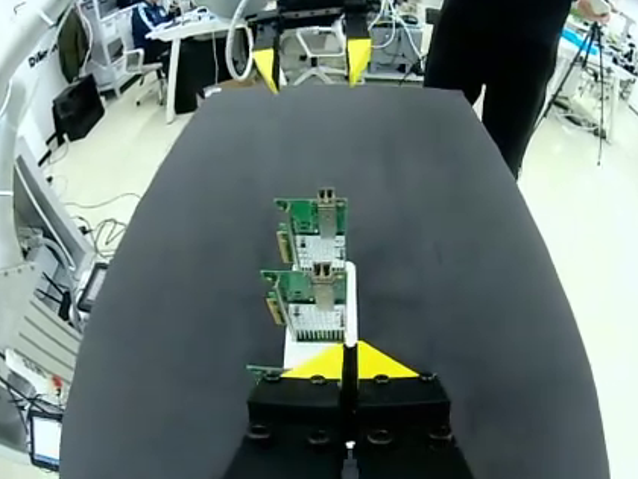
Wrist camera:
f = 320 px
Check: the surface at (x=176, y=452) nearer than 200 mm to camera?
No
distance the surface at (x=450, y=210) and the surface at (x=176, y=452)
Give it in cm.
48.8 cm
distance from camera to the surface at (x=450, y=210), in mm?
453 mm
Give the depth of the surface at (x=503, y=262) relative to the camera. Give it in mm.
384 mm
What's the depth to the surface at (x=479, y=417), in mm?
267 mm
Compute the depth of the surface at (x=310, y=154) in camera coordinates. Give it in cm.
56.5 cm
